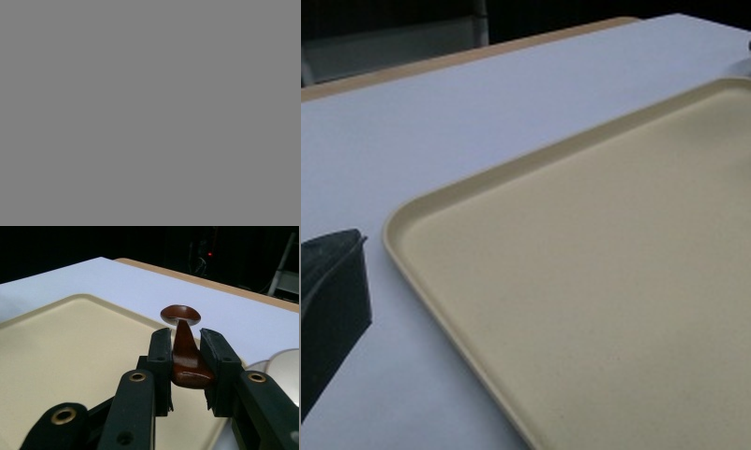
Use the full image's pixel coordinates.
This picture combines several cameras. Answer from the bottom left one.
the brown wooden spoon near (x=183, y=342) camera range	5 inches.
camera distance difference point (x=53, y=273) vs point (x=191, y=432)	15 inches.
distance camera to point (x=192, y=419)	8 inches.
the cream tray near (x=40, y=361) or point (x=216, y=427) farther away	The cream tray near (x=40, y=361).
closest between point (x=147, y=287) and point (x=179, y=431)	Point (x=179, y=431).
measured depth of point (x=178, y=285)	20 inches.
